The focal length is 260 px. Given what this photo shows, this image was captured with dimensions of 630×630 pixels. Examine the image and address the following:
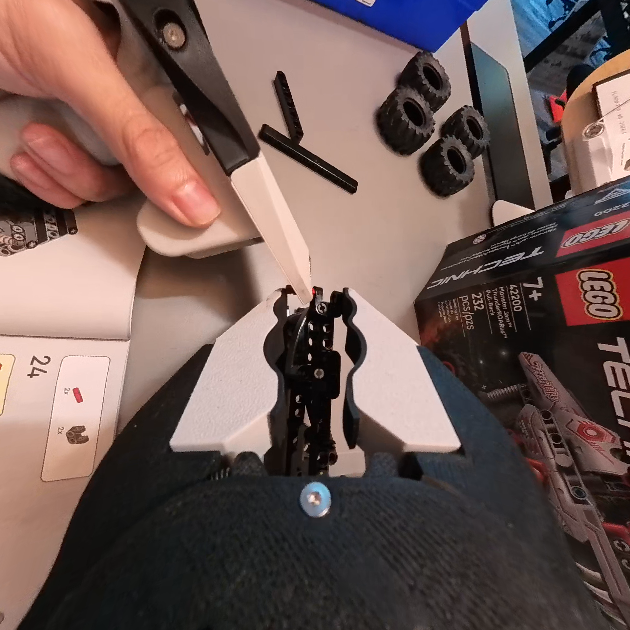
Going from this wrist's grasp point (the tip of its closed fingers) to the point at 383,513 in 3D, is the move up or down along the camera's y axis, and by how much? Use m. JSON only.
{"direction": "down", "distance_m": 0.050}

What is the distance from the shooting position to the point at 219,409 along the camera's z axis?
7.1 cm

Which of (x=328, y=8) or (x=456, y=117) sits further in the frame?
(x=456, y=117)

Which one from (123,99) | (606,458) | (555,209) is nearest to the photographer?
(123,99)

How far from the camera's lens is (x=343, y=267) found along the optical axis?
0.696 ft

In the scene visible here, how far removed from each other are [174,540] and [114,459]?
0.088ft

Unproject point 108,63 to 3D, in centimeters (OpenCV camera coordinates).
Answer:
(-6.5, -7.9, 8.3)

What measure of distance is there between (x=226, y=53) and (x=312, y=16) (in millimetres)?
113

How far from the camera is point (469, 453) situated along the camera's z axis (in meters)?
0.061

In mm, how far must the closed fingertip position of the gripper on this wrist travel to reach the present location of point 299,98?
180

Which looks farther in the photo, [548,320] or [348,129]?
[348,129]

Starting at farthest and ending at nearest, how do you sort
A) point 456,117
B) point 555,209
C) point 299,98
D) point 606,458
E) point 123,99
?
point 456,117
point 299,98
point 555,209
point 606,458
point 123,99

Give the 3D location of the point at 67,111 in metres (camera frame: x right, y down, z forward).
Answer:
(-0.093, -0.076, 0.099)

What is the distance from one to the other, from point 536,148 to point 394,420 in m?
0.572

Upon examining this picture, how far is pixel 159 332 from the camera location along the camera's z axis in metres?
0.147

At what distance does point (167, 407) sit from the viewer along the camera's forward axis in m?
0.071

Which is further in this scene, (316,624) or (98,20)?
(98,20)

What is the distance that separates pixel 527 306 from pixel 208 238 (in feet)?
0.608

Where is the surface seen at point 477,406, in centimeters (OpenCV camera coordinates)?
(4.4, 2.5, 7.2)

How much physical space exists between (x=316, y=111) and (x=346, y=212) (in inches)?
3.62

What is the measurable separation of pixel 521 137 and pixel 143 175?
0.535 m

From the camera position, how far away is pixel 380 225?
0.782ft

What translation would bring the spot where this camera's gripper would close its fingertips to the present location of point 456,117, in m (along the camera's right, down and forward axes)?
(0.155, -0.202, 0.137)

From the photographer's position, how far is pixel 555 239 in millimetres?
167

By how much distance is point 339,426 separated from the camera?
0.615ft

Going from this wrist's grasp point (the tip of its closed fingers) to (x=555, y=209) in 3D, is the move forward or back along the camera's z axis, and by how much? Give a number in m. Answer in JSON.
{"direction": "forward", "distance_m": 0.042}

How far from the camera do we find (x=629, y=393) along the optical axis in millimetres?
127
